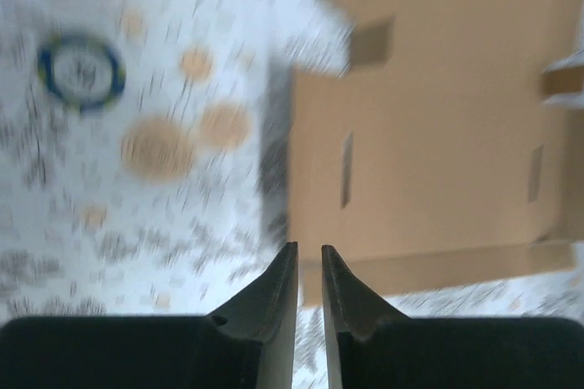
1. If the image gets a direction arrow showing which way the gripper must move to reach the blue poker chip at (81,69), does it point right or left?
left
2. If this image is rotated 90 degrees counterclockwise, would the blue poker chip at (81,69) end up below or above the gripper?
below
